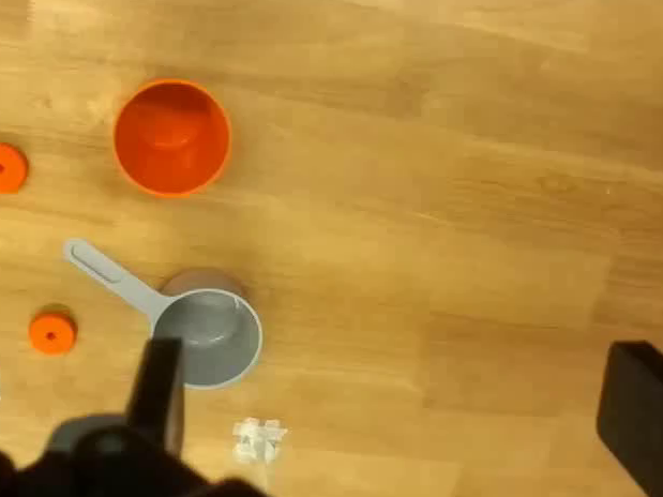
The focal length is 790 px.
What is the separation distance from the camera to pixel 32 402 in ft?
2.081

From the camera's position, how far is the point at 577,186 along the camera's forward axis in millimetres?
679

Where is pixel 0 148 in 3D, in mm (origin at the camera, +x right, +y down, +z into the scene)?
(-238, -72, 545)

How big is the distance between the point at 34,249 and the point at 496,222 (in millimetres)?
375

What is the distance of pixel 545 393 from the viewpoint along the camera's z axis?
75.2 cm

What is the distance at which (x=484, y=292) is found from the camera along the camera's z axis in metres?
0.696

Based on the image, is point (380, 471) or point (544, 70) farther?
point (380, 471)

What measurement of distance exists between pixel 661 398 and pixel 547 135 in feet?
1.763

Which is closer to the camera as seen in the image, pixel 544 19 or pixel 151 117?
pixel 151 117

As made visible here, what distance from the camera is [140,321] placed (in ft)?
2.068

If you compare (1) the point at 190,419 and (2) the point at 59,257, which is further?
(1) the point at 190,419

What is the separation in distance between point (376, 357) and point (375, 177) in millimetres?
164

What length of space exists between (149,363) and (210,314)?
501mm

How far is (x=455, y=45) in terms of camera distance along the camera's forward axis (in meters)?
0.611

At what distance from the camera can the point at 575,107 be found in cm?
65.2

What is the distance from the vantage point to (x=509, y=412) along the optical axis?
0.750m

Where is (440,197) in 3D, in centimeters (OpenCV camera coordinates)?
(8.7, -4.1, 65.3)

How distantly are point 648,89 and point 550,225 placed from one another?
0.129 m

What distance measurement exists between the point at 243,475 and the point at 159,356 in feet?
1.966

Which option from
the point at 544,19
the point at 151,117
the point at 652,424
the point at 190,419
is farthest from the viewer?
the point at 190,419

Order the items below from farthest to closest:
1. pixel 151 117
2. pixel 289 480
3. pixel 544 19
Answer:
1. pixel 289 480
2. pixel 544 19
3. pixel 151 117

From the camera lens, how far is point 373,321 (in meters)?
0.681

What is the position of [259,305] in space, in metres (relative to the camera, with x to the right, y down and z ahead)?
(-0.060, 0.048, 0.651)
